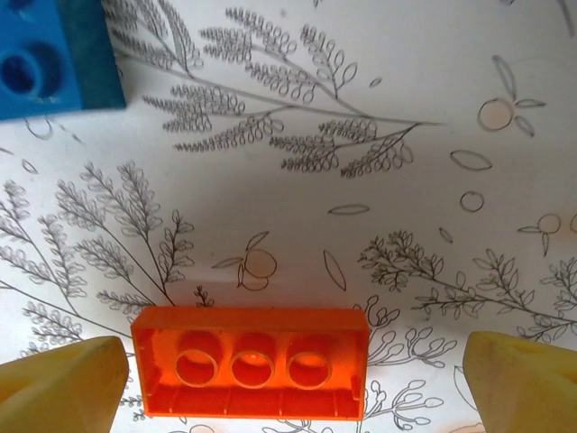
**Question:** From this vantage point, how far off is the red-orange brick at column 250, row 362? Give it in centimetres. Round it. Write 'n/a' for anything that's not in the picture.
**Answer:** 10 cm.

